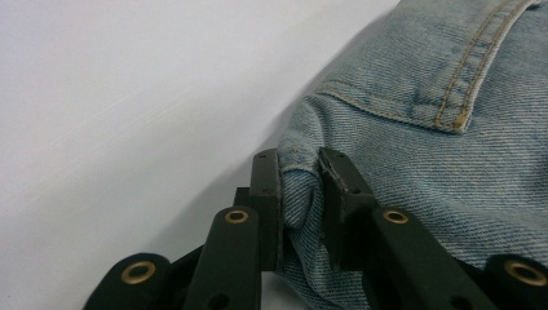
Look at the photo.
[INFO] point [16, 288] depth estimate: 0.096m
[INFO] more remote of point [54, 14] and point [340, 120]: Point [54, 14]
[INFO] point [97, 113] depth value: 0.130m
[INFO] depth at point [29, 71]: 0.135m
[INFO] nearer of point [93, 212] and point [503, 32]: Point [93, 212]
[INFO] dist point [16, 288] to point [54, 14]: 0.141m
